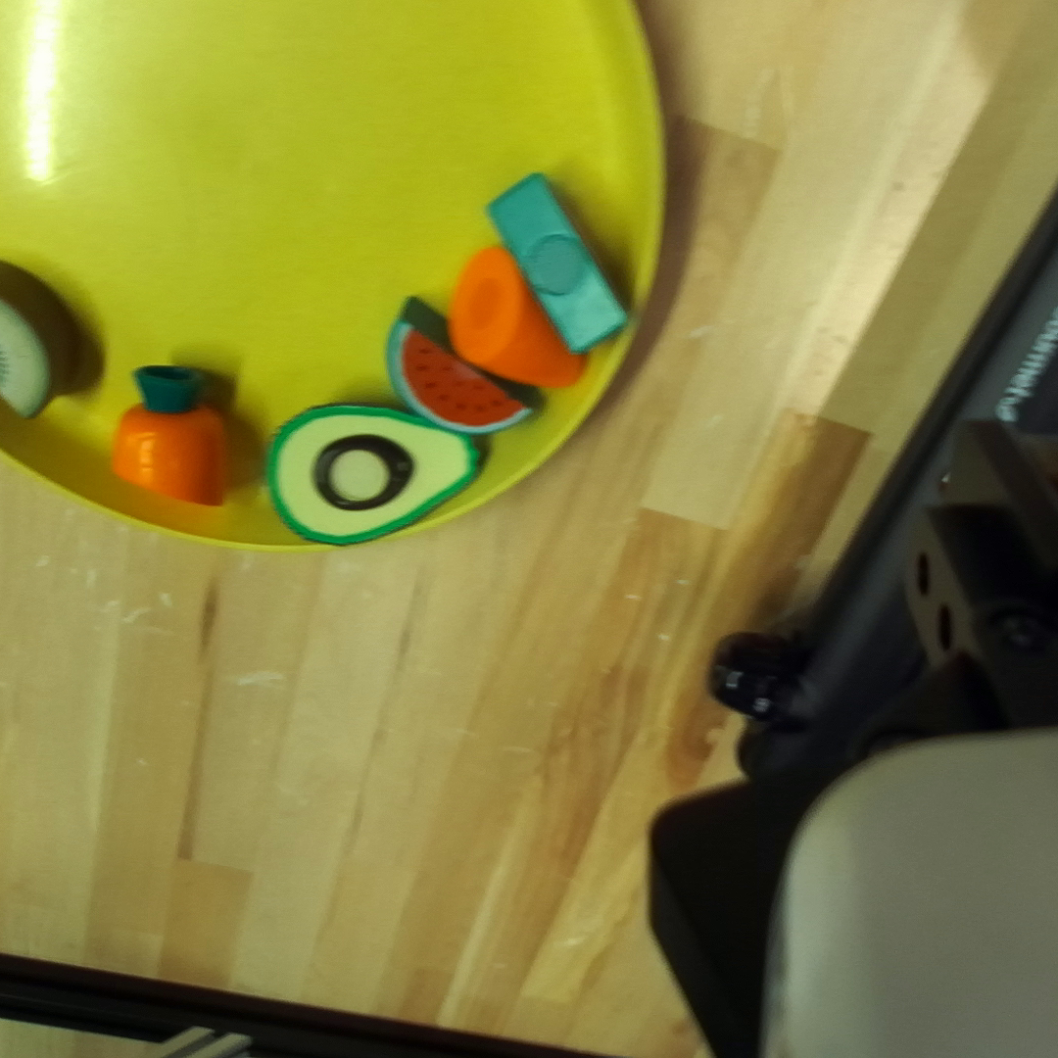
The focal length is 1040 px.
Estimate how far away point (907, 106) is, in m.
0.317
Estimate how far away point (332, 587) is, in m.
0.403
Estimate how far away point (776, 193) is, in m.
0.330
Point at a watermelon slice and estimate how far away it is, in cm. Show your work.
Pixel: (453, 395)
Edge pixels: (392, 328), (495, 431)
Size in the image = √((495 - 392)² + (431 - 328)²) = 146 px
True size ≈ 4.6 cm
Distance from the camera = focal length · true size / size in the image = 1040 · 4.6 / 146 = 32.8 cm
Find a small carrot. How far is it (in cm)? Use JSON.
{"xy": [171, 435], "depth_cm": 33.3}
